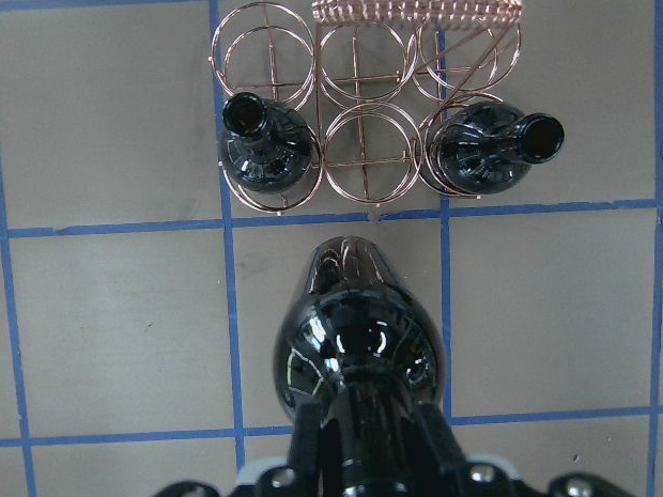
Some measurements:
What is the depth value of the spot at [119, 311]?
~55.0cm.
What's the distance from my viewpoint to the spot at [104, 81]?
~52.3cm.
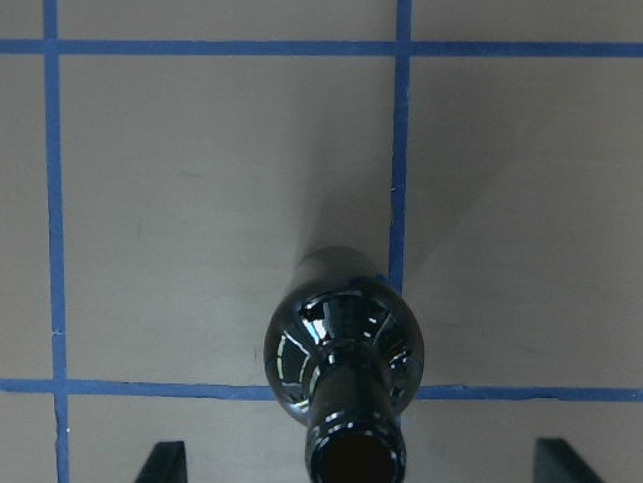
What is the depth value of the spot at [260, 46]?
~38.5cm.
What's the distance from my viewpoint to the spot at [282, 31]?
~38.4cm.
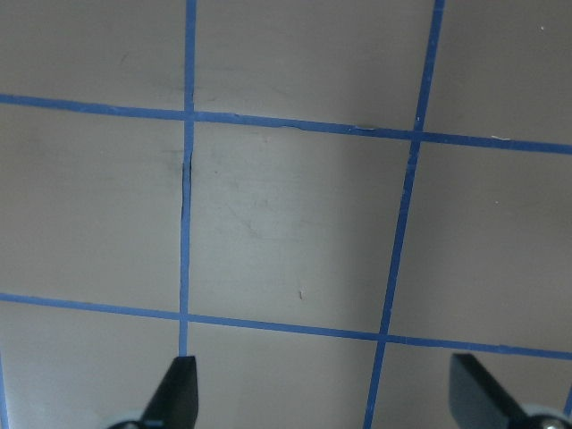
What is the depth value of the spot at [472, 415]?
~12.7cm.
What's the distance from my viewpoint to the spot at [219, 37]?
~41.6cm.
